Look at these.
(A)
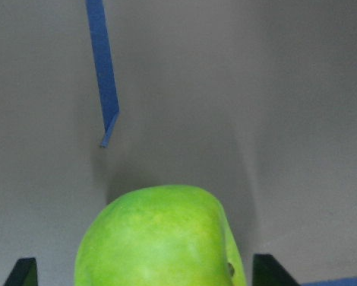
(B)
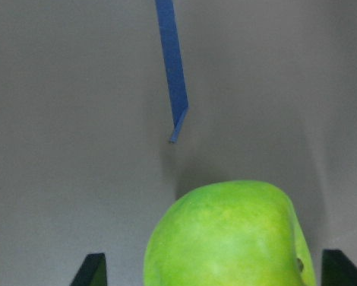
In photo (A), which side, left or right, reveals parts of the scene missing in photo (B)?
right
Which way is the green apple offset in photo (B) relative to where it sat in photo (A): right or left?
right
